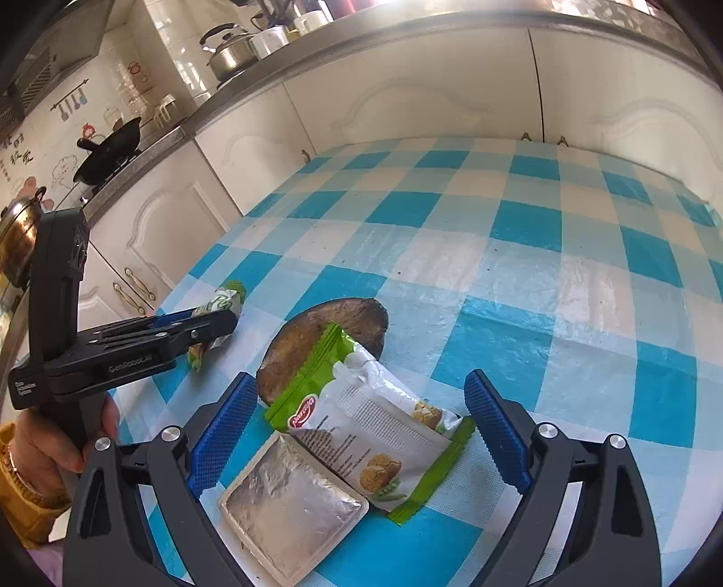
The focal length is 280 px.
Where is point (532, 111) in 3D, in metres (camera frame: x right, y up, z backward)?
(0.214, 0.237, -0.243)

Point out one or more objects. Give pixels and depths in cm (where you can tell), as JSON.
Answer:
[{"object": "silver foil packet", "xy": [294, 510], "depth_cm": 9.5}, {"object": "brown peel-like scrap", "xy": [315, 333]}]

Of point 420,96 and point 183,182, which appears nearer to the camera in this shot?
point 420,96

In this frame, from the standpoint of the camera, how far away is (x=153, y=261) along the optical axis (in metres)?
0.606

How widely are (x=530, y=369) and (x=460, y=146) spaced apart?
0.297 metres

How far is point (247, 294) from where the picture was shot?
0.754ft

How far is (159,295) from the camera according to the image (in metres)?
0.639

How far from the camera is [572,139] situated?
9.36 inches

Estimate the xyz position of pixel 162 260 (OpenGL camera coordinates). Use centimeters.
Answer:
(-56.4, 10.9, -62.9)

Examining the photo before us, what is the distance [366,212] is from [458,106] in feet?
0.723

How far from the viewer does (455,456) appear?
0.099 metres

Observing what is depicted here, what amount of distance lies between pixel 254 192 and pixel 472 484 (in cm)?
77.9

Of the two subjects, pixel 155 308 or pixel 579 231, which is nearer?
pixel 579 231

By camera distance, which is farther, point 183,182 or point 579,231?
point 183,182

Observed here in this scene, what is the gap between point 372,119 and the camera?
37.3 cm

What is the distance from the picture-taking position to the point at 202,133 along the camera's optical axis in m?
0.567

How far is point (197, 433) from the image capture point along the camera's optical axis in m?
0.069

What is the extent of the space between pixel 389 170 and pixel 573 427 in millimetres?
309
